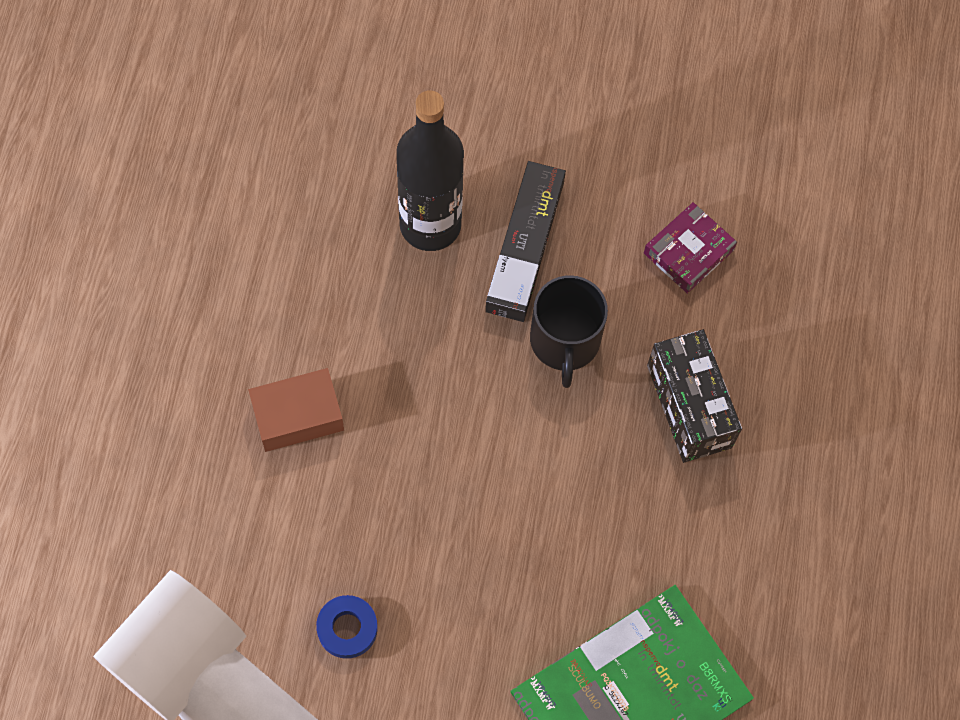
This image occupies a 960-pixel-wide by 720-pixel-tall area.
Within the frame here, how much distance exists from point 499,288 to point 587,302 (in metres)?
0.10

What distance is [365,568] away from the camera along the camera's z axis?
2001 millimetres

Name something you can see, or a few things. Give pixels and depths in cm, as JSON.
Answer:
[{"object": "box", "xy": [690, 247], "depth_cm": 212.1}, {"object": "bottle", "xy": [430, 178], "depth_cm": 196.1}]

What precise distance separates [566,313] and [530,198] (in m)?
0.15

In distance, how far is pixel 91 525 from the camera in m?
2.01

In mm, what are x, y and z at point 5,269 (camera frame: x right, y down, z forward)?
(-570, -109, 2119)

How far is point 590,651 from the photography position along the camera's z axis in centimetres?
196.1

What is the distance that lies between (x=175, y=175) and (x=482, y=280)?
0.40m

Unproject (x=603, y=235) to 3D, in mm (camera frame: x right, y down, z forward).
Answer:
(151, -152, 2153)

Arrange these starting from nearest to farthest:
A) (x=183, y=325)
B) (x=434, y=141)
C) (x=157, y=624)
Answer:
(x=157, y=624) → (x=434, y=141) → (x=183, y=325)

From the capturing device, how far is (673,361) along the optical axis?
201.8 centimetres

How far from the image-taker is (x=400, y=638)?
6.475 ft

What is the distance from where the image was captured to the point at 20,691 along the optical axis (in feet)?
6.37

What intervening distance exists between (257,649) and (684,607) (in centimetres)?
48.0

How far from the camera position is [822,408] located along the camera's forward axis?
2.08 metres

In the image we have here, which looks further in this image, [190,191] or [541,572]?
[190,191]

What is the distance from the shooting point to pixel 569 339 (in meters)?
2.10

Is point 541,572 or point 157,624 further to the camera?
point 541,572
